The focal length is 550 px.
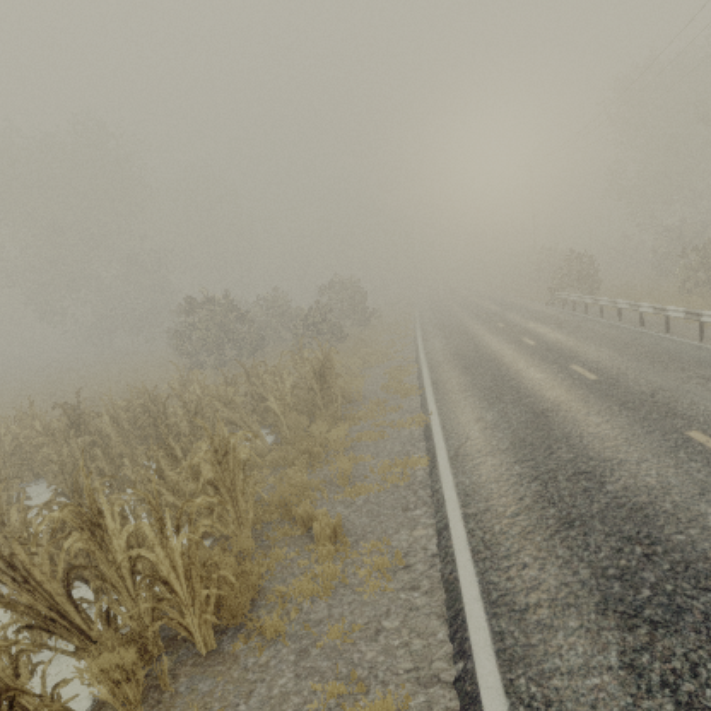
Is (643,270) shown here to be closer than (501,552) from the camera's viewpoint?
No

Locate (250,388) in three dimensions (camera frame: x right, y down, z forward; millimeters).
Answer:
(-2652, 934, 14610)

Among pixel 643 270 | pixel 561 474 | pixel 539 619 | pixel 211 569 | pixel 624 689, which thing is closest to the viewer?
pixel 624 689

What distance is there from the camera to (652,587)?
4298 mm

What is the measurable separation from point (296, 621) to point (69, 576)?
2.19m

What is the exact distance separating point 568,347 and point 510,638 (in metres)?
12.8

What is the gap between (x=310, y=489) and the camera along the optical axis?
8.90 meters

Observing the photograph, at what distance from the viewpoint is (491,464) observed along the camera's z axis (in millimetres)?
7940

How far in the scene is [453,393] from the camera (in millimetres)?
12883

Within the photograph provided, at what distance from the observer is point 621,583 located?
445 cm

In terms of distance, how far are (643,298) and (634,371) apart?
558 inches

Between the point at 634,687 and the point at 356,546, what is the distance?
3.80 meters

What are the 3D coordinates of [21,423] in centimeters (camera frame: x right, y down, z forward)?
(-757, 163, 1338)

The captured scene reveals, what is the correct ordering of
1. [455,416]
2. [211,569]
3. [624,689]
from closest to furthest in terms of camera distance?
[624,689] → [211,569] → [455,416]

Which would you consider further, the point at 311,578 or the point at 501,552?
the point at 311,578

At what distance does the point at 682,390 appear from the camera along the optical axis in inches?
375

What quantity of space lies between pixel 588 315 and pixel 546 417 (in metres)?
16.3

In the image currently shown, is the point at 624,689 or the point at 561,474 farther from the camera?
the point at 561,474

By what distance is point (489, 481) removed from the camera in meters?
7.34

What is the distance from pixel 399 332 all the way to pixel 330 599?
79.8ft
